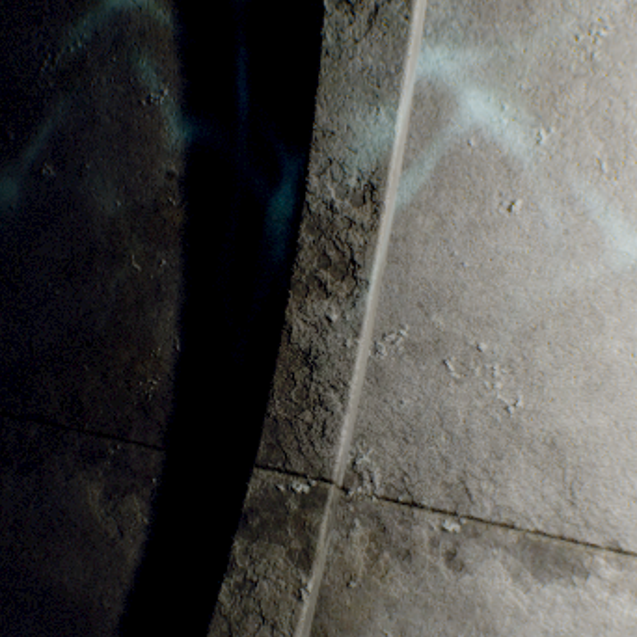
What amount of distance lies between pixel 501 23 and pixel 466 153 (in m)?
0.36

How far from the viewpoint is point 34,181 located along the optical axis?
7.60 feet

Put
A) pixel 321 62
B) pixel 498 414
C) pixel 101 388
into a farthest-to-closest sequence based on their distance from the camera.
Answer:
pixel 101 388 → pixel 498 414 → pixel 321 62

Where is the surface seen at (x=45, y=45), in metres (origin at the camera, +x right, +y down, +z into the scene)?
(-0.99, -0.96, 2.23)

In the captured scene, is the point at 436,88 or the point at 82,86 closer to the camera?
the point at 436,88

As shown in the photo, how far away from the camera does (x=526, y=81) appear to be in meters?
1.92

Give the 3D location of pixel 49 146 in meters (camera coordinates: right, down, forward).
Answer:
(-1.02, -0.63, 2.29)

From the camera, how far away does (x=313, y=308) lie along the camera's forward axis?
6.16 ft

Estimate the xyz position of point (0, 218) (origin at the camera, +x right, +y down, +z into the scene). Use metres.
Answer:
(-1.25, -0.38, 2.35)

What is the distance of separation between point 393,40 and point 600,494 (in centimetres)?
147

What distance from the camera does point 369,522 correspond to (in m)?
1.89

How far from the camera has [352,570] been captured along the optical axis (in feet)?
6.01

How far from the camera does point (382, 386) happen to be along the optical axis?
202 cm

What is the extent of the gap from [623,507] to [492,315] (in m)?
0.71

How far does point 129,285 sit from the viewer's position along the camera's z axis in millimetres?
2231

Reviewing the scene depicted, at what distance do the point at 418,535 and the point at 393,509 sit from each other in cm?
11

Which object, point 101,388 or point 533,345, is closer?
point 533,345

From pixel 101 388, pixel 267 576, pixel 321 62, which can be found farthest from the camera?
pixel 101 388

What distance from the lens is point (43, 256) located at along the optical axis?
2.31m

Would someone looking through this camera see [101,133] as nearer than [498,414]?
No

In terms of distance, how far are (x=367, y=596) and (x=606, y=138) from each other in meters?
1.57

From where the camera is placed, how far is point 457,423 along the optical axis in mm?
1960

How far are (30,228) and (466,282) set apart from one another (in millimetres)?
1651
